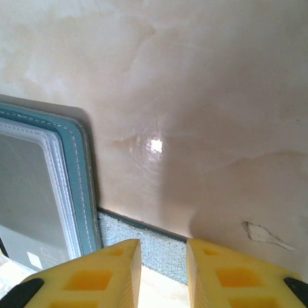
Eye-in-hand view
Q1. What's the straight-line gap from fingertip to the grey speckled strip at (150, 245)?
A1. Something like 0.5 in.

